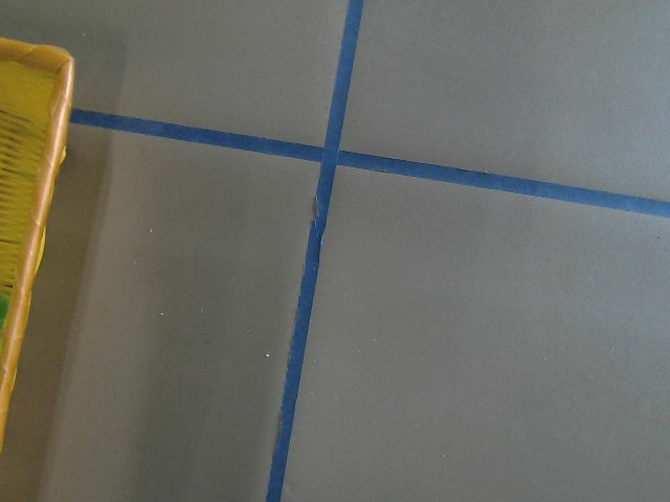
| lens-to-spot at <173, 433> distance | 33 cm. |
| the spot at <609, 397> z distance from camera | 33 cm. |
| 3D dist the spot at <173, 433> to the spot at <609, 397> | 30 cm. |
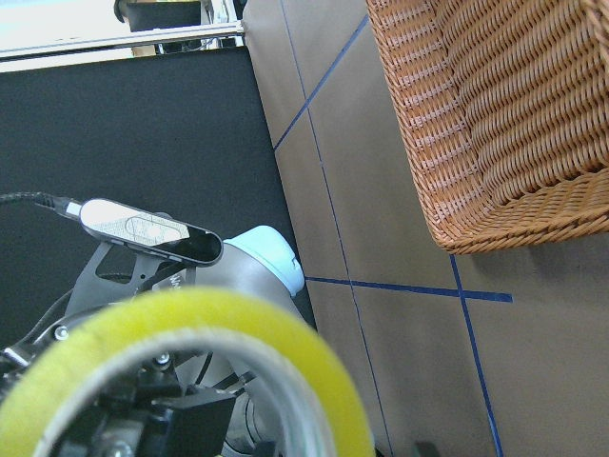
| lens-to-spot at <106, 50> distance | 125 cm. |
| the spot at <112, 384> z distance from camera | 15 cm. |
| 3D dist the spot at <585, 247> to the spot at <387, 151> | 33 cm. |
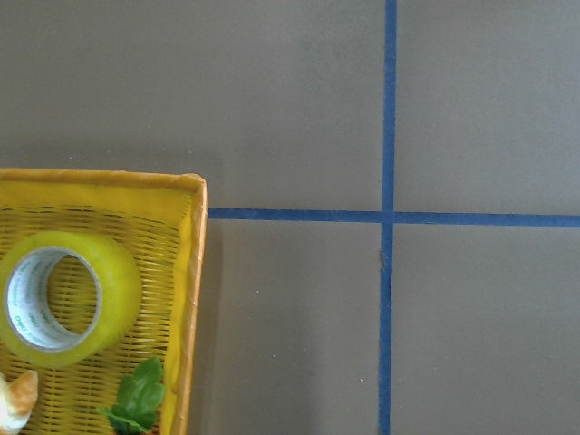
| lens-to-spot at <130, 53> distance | 40 cm. |
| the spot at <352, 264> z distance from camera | 37 cm. |
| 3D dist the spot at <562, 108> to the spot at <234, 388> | 38 cm. |
